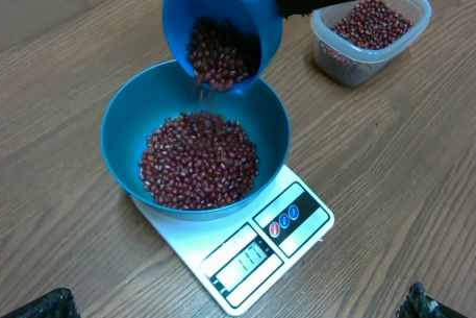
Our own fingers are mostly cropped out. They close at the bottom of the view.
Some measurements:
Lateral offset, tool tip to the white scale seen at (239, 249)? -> About 0.5 centimeters to the left, I think.
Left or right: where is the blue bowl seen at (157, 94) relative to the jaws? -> Looks like left.
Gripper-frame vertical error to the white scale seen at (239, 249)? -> It's 13.1 centimeters down in the gripper's frame.
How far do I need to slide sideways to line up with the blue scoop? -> Approximately 1.1 centimeters to the right.
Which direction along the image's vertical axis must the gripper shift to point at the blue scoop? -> Up.
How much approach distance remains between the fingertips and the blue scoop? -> 15.6 centimeters more.
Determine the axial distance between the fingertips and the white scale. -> Still 20.6 centimeters.
